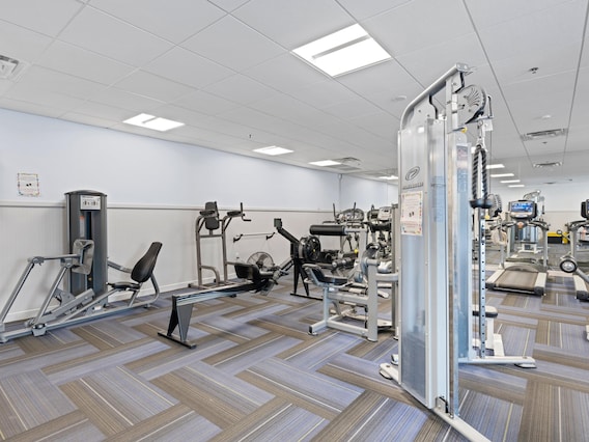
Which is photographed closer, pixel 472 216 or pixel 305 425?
pixel 305 425

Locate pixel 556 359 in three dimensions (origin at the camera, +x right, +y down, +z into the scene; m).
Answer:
(2.26, 1.19, 2.81)

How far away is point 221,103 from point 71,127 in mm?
2281

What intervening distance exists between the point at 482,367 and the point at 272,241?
17.3 ft

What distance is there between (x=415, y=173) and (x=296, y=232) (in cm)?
615

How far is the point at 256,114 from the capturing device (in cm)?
436

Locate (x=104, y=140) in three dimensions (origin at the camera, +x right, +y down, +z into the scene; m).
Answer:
(-2.80, -1.18, 4.90)

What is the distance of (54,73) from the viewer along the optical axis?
3.09m

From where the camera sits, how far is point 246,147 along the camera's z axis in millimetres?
6243

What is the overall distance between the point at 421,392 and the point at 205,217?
169 inches

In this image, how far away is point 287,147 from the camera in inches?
249

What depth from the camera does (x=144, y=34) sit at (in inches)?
97.5

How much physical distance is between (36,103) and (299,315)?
3977mm

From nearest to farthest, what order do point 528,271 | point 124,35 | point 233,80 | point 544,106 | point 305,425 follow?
point 305,425 → point 124,35 → point 233,80 → point 544,106 → point 528,271

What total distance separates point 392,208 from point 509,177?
7.14 metres

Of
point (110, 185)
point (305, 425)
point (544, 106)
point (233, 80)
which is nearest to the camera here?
point (305, 425)

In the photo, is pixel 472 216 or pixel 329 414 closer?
pixel 329 414

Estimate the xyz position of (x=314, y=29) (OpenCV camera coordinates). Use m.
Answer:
(0.15, -1.39, 2.40)

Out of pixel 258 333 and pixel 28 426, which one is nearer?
pixel 28 426

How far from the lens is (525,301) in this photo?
4.73 m

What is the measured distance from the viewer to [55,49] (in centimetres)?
266

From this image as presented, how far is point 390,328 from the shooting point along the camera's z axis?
3.51 metres

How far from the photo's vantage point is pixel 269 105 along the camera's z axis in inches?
158
